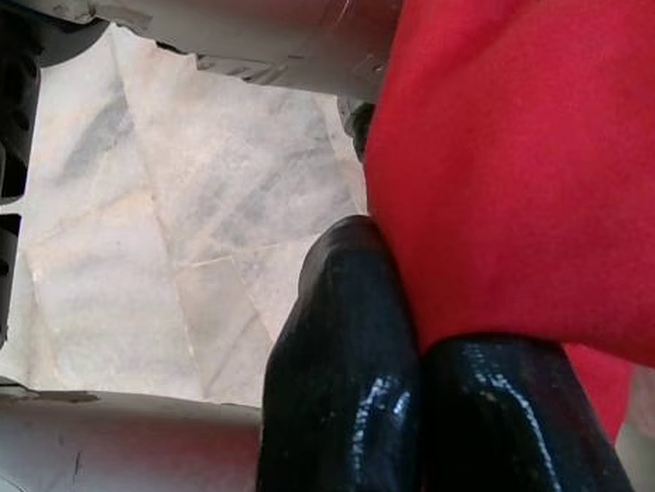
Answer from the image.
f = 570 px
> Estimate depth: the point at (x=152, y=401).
~19.5 centimeters
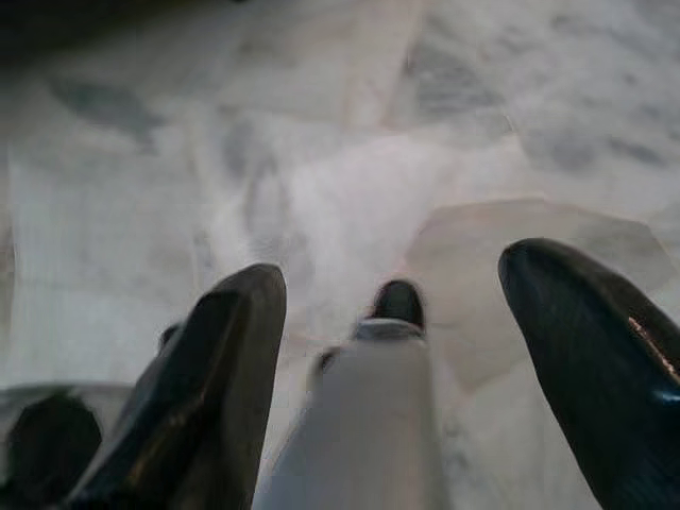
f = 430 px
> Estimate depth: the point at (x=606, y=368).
~6.6 centimeters
